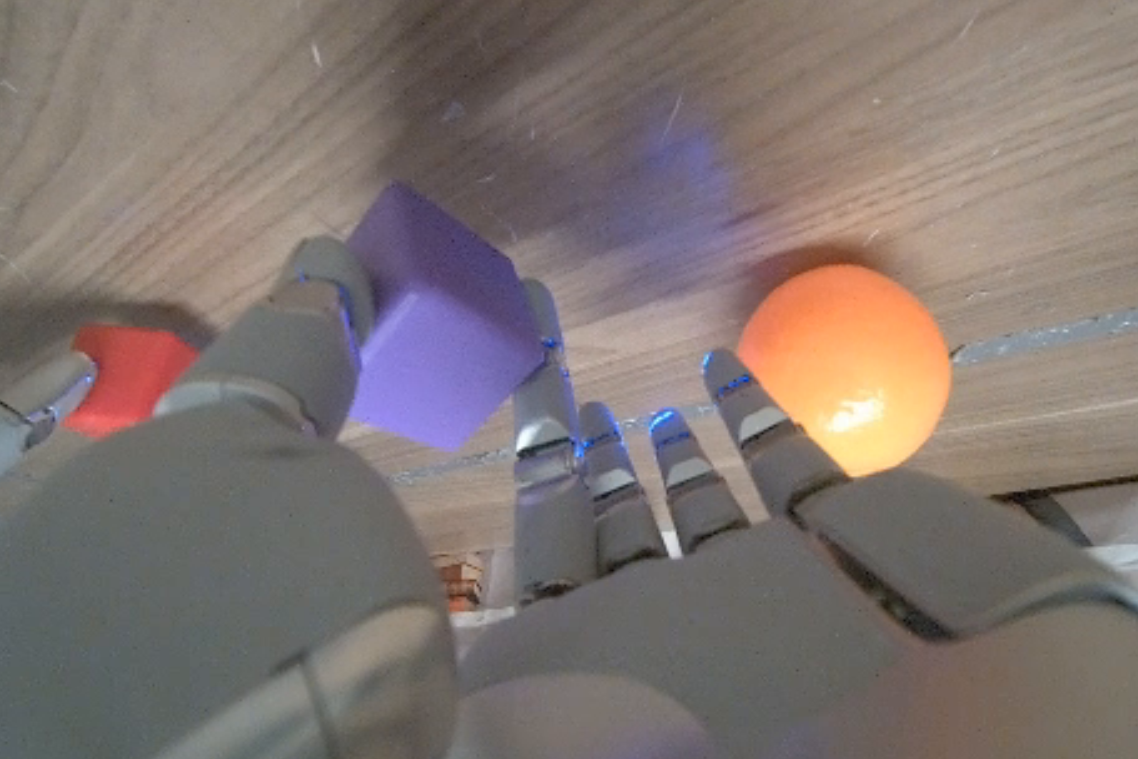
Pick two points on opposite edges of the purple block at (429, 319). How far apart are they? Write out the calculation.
Real size ≈ 5.3 cm
Endpoints: (359, 419), (485, 243)
Size in the image = √((485 − 359)² + (419 − 243)²) = 216 px
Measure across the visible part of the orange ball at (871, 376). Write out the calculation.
Real size ≈ 6.8 cm
Endpoints: (780, 285), (930, 435)
Size in the image = √((930 − 780)² + (435 − 285)²) = 212 px
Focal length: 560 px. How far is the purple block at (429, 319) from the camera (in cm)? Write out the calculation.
Depth = focal length × real size ÷ size in the image = 560 × 5.3 ÷ 216 = 13.7 cm
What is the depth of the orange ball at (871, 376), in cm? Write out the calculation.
Depth = focal length × real size ÷ size in the image = 560 × 6.8 ÷ 212 = 18.0 cm
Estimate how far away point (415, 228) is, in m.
0.131
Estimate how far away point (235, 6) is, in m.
0.135
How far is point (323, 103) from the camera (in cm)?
15.7
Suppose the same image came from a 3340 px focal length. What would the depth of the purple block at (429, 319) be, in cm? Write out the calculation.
Depth = focal length × real size ÷ size in the image = 3340 × 5.3 ÷ 216 = 82.0 cm
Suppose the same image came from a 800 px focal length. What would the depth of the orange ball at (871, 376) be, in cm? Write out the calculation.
Depth = focal length × real size ÷ size in the image = 800 × 6.8 ÷ 212 = 25.7 cm
